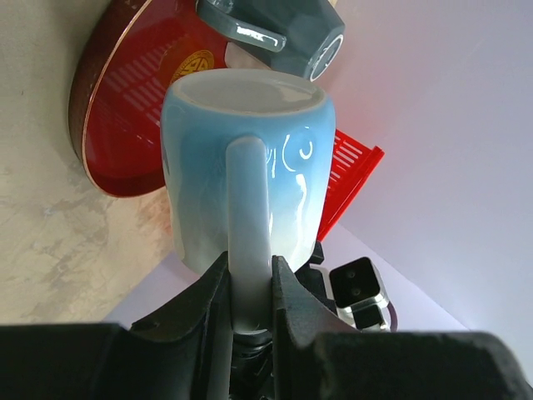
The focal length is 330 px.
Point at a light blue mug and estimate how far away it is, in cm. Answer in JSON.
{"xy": [248, 133], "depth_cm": 12.4}
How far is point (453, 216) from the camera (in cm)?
75.7
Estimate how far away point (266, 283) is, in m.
0.11
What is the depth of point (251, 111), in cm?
14.3
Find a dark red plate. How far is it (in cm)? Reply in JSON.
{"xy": [146, 43], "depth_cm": 26.4}
